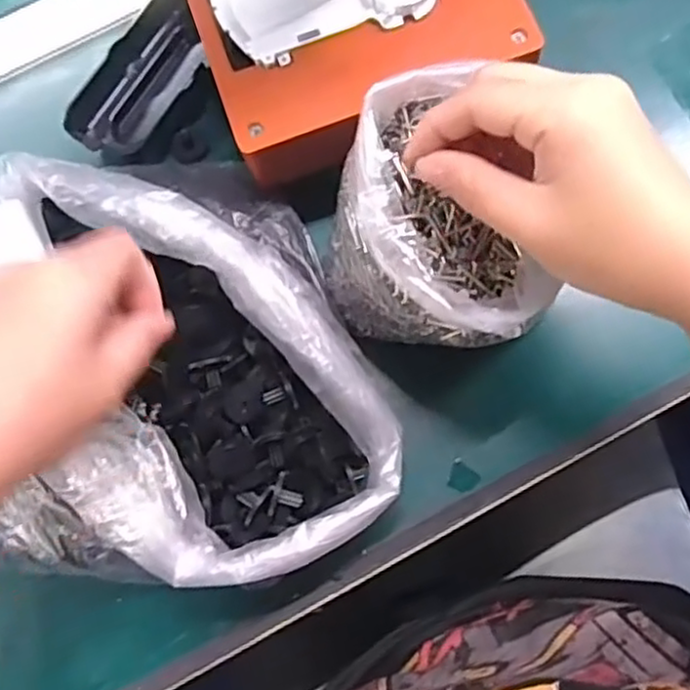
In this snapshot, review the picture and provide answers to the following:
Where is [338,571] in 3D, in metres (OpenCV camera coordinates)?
(-0.003, 0.109, 0.347)

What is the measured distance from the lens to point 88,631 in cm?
35.2

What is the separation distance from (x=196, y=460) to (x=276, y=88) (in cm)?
17.8

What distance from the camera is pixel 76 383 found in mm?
232

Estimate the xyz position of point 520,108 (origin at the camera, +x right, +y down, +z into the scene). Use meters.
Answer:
(0.058, -0.078, 0.225)

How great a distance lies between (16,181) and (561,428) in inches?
11.21

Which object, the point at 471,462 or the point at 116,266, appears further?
the point at 471,462

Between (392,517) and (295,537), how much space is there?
0.06 meters

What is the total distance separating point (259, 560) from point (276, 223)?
0.510ft

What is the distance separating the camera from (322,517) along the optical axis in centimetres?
30.7

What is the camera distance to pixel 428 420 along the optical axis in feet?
1.15

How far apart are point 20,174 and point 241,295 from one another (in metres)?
0.12

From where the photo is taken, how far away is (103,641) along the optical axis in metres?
0.35

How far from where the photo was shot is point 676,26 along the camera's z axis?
15.20 inches

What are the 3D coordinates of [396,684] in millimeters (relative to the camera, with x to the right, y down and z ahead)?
(28, 179, 384)

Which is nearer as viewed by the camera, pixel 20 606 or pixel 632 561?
pixel 20 606

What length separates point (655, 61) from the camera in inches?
15.15

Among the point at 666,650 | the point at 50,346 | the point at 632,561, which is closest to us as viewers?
the point at 50,346

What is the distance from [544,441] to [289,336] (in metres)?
0.14

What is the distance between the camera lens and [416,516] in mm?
350

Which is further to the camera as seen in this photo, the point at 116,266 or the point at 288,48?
the point at 288,48

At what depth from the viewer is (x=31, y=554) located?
0.34m

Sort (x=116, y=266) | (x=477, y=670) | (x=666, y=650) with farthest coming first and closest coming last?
1. (x=477, y=670)
2. (x=666, y=650)
3. (x=116, y=266)
